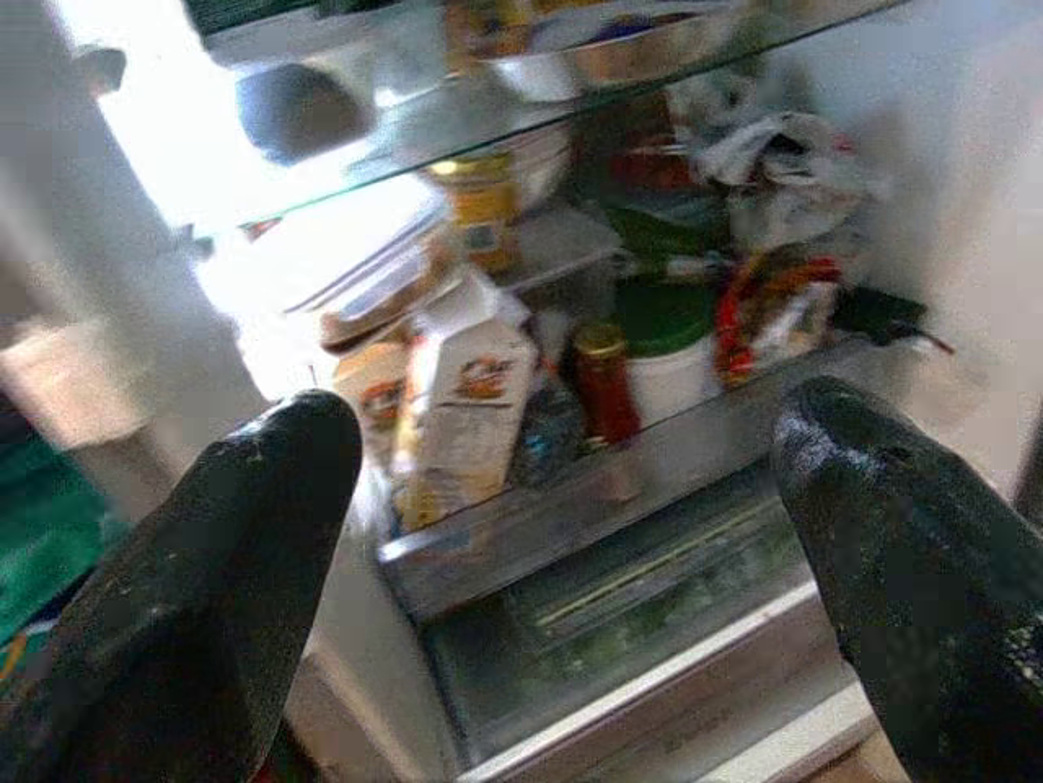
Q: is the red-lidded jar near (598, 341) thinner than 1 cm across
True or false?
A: false
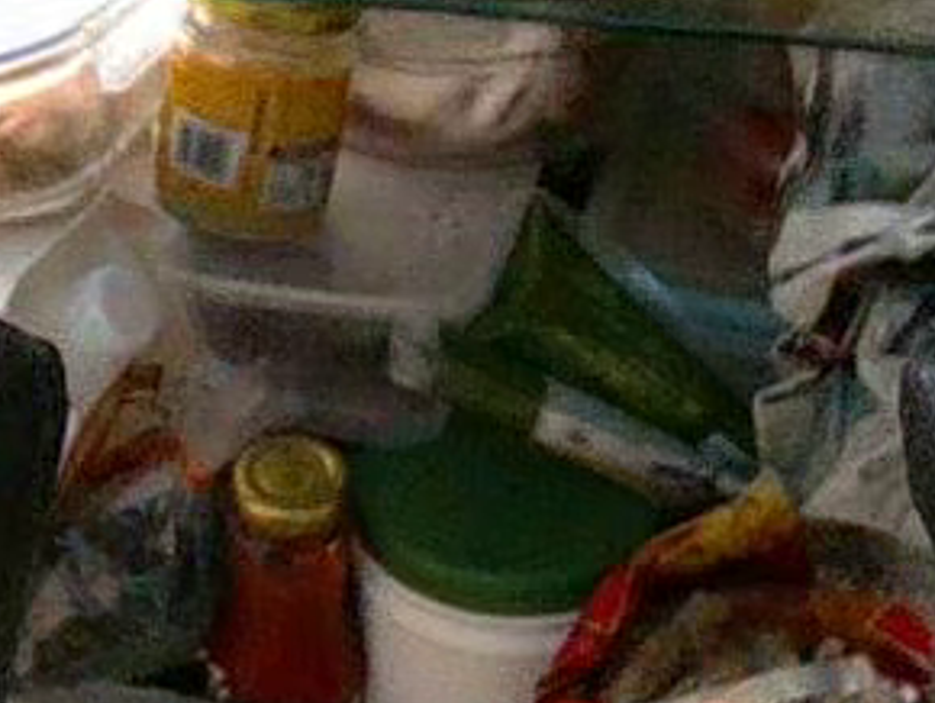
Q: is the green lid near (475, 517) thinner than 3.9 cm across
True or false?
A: false
